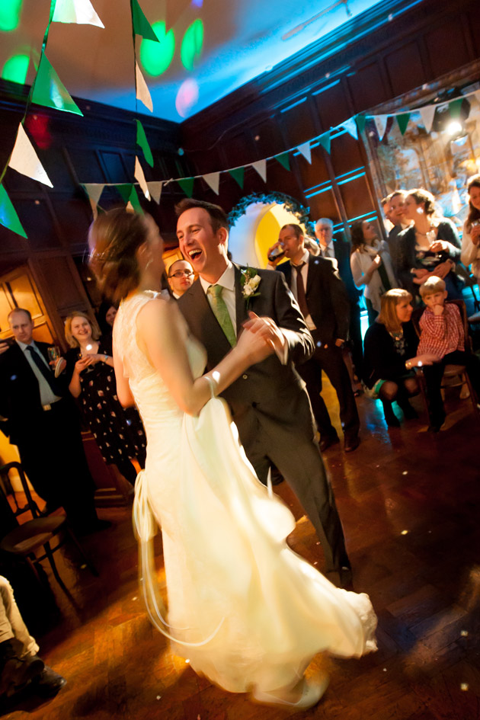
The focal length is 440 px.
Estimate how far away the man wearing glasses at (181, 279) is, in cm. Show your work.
Edge pixels: (177, 260), (177, 299)
Physical span ~ 30.9 cm
Span in the image = 299 - 260 = 39 px
Distance from the camera = focal length * physical span / span in the image = 440 * 30.9 / 39 = 348.6 cm
